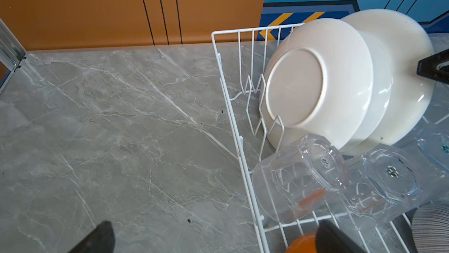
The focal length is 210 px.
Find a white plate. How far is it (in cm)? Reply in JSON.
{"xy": [317, 74], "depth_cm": 27.7}
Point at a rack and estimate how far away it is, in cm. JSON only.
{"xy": [388, 241], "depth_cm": 29.1}
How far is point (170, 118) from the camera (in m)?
0.401
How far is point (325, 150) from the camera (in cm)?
24.3
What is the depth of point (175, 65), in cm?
48.3
